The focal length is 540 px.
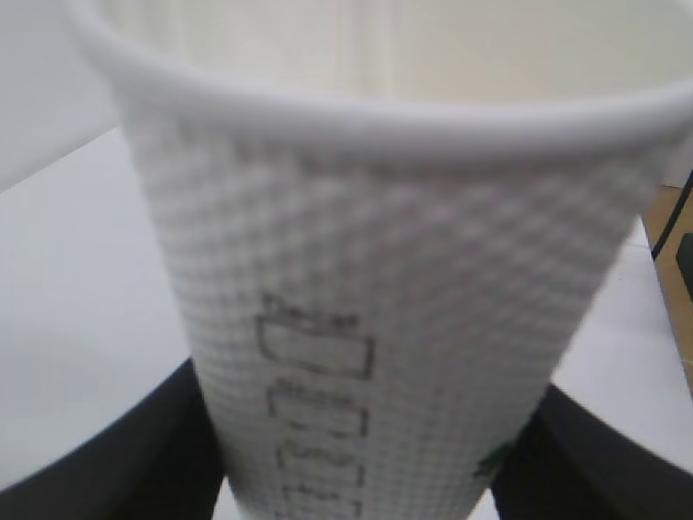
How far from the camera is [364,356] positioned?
6.3 centimetres

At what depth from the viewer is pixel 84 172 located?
57.5 cm

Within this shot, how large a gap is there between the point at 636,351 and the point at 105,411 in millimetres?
342

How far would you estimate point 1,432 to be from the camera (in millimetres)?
312

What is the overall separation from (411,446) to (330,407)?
0.53 inches

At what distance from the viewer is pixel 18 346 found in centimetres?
36.8

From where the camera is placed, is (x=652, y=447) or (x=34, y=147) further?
(x=34, y=147)

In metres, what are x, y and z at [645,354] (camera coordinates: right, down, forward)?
(0.199, 0.063, 0.367)

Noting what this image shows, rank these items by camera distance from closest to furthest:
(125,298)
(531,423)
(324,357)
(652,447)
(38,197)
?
(324,357) < (531,423) < (652,447) < (125,298) < (38,197)

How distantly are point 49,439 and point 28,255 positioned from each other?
0.662 feet

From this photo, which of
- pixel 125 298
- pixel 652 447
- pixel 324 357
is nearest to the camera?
pixel 324 357

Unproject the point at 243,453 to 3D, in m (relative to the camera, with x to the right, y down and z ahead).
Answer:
(-0.017, 0.031, 0.089)

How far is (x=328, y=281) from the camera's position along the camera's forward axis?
0.189ft

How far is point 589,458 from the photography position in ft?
0.25

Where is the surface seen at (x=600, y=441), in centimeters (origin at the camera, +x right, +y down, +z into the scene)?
(3.7, 2.6, 8.0)

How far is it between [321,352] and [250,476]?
0.04 meters

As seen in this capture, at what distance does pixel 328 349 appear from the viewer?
0.06 m

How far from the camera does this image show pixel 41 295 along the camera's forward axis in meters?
0.41

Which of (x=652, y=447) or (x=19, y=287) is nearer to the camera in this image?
(x=652, y=447)

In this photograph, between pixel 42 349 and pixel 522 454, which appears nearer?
pixel 522 454

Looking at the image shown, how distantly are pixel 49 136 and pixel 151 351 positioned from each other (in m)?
0.34

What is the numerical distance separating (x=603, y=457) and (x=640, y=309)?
375 millimetres

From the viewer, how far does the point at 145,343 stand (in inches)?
14.57
